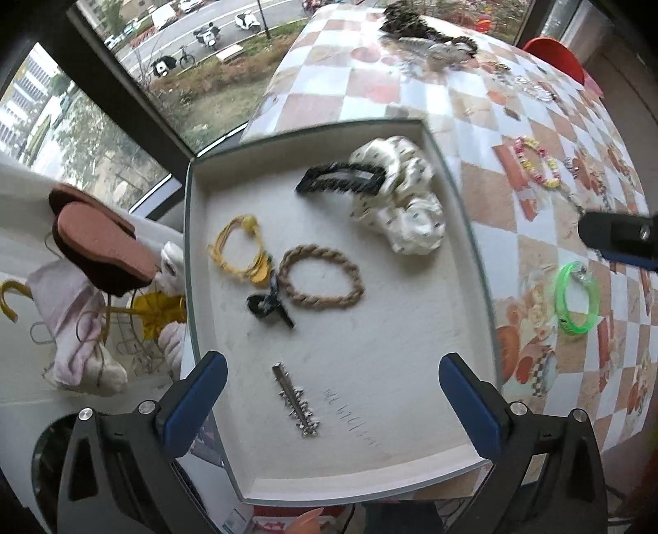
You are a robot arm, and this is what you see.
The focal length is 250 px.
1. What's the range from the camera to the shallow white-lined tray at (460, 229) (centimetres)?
17.5 cm
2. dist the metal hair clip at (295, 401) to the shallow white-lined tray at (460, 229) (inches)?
7.1 in
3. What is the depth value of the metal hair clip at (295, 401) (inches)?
6.9 in
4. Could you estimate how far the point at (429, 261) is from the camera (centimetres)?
19.2 cm
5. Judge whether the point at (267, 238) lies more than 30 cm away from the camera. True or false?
false
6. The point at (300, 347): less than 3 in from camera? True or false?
false
